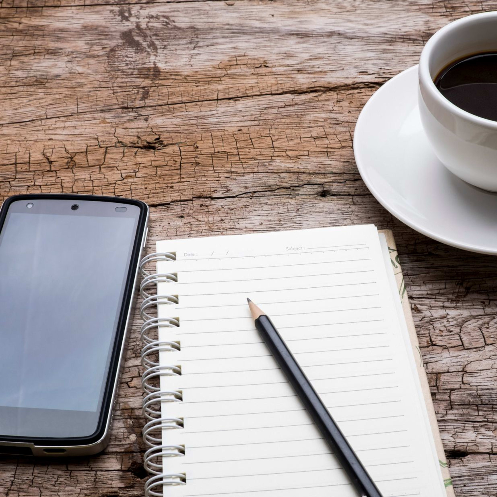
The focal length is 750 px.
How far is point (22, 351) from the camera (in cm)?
30.4
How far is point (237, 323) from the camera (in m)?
0.310
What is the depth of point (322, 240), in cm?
33.1
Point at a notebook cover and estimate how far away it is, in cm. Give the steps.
Position in the image: (420, 363)
Endpoints: (388, 229), (452, 496)
Size in pixels = sqrt((452 - 388)^2 + (496 - 229)^2) = 275 px
True size ≈ 11.2 cm
Depth = focal length * true size / size in pixels = 750 * 11.2 / 275 = 30.5 cm
